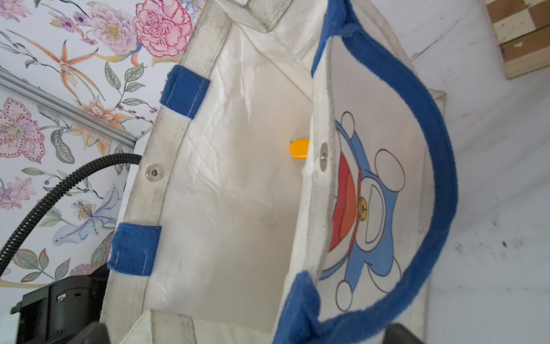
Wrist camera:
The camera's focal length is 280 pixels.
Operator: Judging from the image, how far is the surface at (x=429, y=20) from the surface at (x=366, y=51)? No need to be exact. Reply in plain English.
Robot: Best guess: 28 cm.
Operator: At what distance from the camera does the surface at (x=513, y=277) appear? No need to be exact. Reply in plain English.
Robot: I'd estimate 25 cm.
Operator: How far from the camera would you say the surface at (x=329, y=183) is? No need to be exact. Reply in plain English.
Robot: Roughly 13 cm.
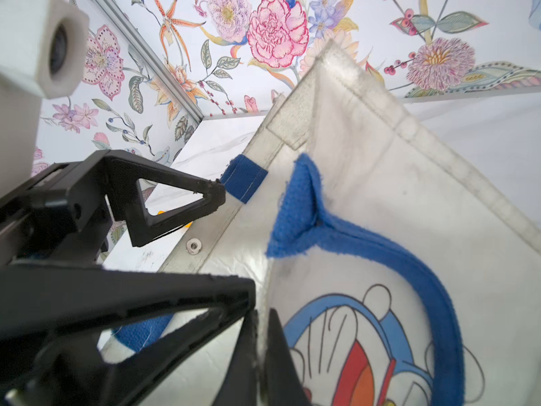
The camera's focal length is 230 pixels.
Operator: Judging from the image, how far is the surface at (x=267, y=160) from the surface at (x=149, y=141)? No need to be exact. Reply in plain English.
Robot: Best guess: 72 cm.
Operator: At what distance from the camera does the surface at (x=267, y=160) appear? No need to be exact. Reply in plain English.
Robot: I'd estimate 16 cm.
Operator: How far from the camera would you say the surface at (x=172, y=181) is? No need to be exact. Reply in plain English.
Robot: Roughly 15 cm.
